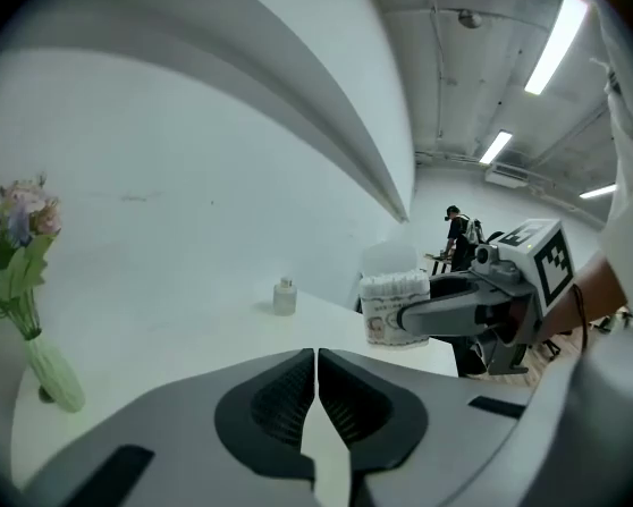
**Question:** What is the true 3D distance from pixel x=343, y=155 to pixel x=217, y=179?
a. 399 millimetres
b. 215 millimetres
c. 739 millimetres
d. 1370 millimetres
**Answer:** c

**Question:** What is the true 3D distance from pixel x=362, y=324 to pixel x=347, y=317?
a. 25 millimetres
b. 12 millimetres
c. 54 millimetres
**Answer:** c

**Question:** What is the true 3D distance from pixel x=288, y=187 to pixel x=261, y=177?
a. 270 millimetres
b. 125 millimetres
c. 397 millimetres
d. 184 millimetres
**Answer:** b

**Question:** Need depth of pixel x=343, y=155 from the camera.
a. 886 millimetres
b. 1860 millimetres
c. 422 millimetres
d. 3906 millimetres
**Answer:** a

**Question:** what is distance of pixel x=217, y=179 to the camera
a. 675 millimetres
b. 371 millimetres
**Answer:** b

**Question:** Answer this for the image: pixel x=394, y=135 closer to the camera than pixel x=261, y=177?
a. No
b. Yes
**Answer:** a

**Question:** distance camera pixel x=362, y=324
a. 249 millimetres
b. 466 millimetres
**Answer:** b

